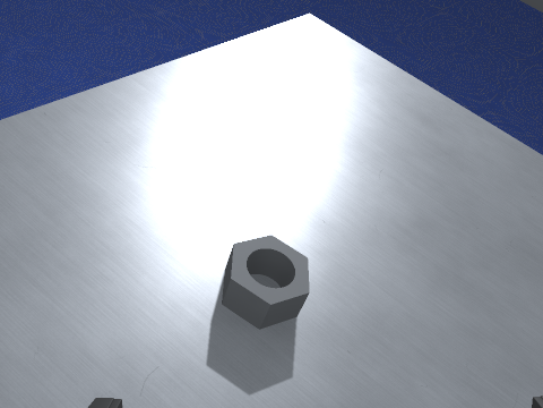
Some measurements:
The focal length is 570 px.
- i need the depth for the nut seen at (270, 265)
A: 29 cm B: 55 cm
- A
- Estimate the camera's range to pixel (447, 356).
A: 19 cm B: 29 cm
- B
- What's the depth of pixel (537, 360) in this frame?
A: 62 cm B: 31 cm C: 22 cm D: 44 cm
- B
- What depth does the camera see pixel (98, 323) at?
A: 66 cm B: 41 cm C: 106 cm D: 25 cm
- D
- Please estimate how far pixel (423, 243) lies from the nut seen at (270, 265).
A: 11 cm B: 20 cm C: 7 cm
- A
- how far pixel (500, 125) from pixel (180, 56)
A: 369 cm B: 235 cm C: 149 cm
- C
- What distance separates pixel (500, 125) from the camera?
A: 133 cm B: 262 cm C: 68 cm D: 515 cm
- B
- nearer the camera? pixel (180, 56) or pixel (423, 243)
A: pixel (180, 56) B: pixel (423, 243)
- B
